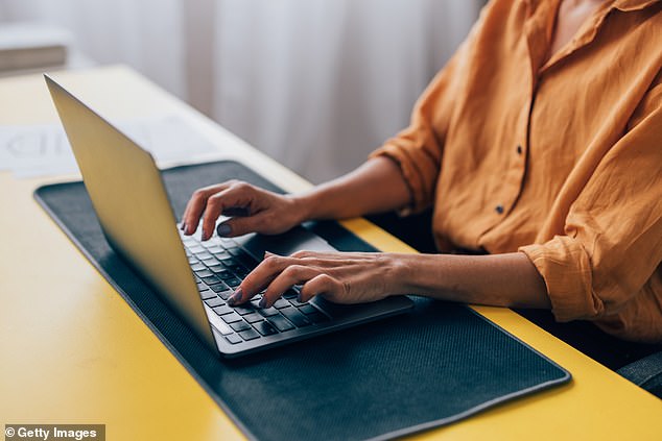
Can you tell how far the laptop keyboard is from the camera? Tell me briefly.
Answer:
It's roughly 1.41 m from the lens.
Can you tell how far the laptop lid is from the camera? Tell me briefly.
Answer:
It's roughly 1.32 m from the lens.
Can you tell how far point x=458, y=360 is from the camera? Tell me briefly.
Answer:
It's roughly 1.29 m from the lens.
Can you tell how far point x=417, y=168 is from the camera? Tell me briefly.
Answer:
It's roughly 1.78 m from the lens.
